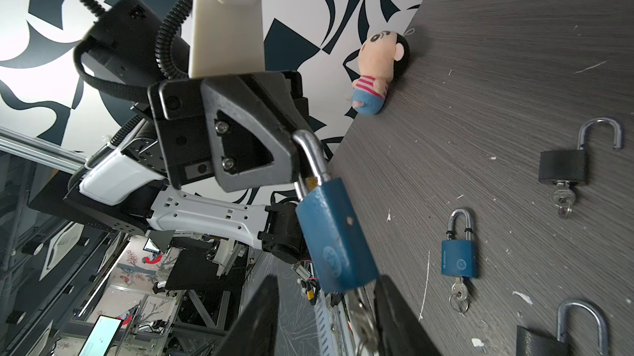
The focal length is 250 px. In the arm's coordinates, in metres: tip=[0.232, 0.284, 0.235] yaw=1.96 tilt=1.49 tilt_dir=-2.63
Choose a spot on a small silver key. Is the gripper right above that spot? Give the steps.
Small silver key: pixel (363, 321)
Going straight down, the gripper lands at: (324, 286)
Error right in the image ~ 0.013 m
Error up in the image ~ -0.014 m
Image right, in the arm's axes = (cos(yaw), sin(yaw)) = (cos(1.96), sin(1.96)) = (-0.379, 0.925)
Image up, in the arm's axes = (-sin(yaw), cos(yaw)) = (-0.925, -0.379)
Move = error right * image right + error up * image up = 0.013 * (-0.379, 0.925) + (-0.014) * (-0.925, -0.379) = (0.008, 0.017) m
New position = tip + move = (0.232, 0.284) + (0.008, 0.017) = (0.240, 0.301) m
Distance to move = sqrt(0.008**2 + 0.017**2) = 0.019 m
Lined up (within 0.02 m)? 0.019 < 0.02, so yes
